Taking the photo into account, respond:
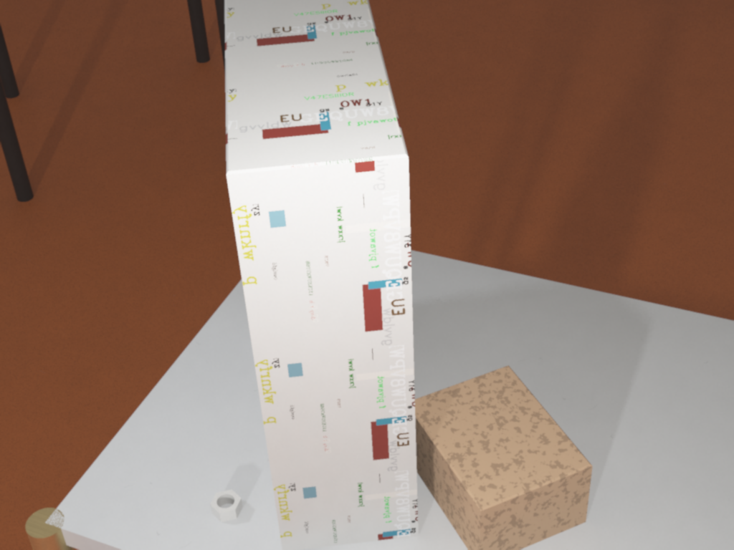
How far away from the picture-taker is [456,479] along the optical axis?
0.49 meters

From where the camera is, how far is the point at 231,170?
14.83 inches

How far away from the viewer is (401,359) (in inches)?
17.25

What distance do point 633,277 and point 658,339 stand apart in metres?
1.05

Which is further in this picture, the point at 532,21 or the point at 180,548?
the point at 532,21

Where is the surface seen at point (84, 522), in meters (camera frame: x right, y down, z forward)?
(-0.134, 0.117, 0.523)

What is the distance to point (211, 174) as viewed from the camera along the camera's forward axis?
190.2 cm

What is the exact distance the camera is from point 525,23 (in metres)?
2.30

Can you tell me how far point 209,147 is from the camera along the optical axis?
1971 mm

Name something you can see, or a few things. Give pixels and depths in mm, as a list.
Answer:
- box [499,463]: 488 mm

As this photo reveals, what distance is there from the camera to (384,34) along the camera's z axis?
2293 mm

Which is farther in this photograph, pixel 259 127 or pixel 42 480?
pixel 42 480

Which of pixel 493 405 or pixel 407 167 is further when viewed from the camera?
pixel 493 405

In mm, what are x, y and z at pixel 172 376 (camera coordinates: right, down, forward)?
(-106, 55, 600)

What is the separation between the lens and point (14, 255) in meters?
1.74

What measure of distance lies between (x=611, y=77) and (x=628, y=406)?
163.4 cm

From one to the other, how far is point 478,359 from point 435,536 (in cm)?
12.2

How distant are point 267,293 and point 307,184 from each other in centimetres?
5.0
